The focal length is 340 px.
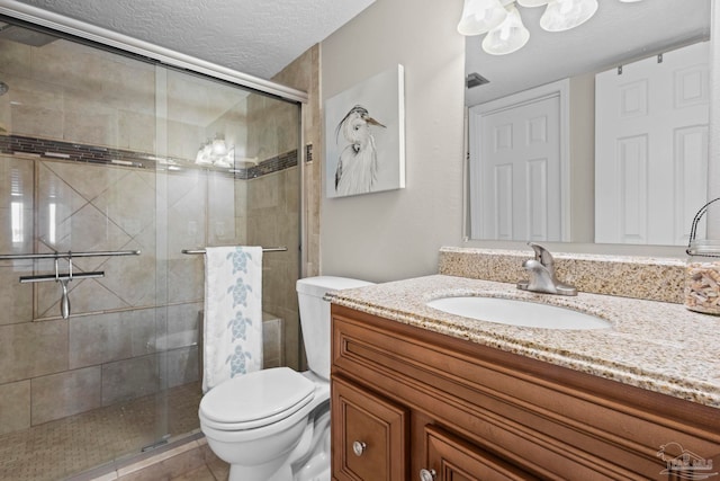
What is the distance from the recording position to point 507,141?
1162 millimetres

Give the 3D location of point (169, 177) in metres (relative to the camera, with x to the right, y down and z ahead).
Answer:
(-1.02, -0.34, 1.82)

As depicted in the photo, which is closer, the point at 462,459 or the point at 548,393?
the point at 548,393

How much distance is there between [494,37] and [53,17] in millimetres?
1700

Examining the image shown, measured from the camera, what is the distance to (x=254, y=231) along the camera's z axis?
2.00 m

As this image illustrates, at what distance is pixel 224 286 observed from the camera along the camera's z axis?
1.72 metres

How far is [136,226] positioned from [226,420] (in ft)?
4.21

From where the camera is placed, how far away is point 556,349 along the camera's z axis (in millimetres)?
499

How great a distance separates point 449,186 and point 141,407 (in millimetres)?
1969

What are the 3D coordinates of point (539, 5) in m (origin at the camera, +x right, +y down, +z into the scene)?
(0.55, -0.72, 1.04)

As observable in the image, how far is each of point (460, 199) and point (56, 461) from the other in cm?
211

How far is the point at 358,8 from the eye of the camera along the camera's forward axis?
166 centimetres

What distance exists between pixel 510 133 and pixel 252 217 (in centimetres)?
145

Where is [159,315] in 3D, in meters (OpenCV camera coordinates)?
(-1.11, 0.42, 1.88)

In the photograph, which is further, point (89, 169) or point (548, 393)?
point (89, 169)

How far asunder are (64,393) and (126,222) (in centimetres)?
100

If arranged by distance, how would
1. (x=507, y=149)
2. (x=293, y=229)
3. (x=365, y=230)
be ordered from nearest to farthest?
(x=507, y=149), (x=365, y=230), (x=293, y=229)

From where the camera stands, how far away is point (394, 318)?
74 cm

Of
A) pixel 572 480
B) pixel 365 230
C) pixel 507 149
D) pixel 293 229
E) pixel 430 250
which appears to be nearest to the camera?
pixel 572 480

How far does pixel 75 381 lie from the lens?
1901mm

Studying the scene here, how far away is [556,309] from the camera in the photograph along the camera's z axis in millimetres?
854

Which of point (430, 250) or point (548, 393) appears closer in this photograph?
point (548, 393)

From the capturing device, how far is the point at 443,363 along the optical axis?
2.14ft
